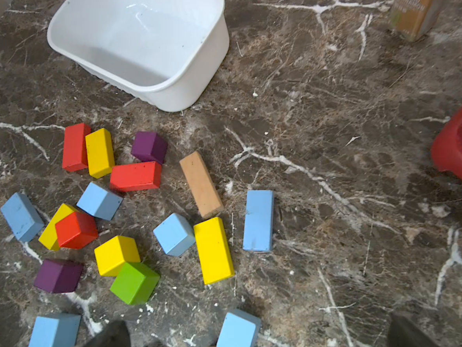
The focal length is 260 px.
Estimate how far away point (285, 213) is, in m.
0.29
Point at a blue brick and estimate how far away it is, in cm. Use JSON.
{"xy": [20, 212], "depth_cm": 34.5}
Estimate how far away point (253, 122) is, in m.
0.34
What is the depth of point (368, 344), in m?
0.24
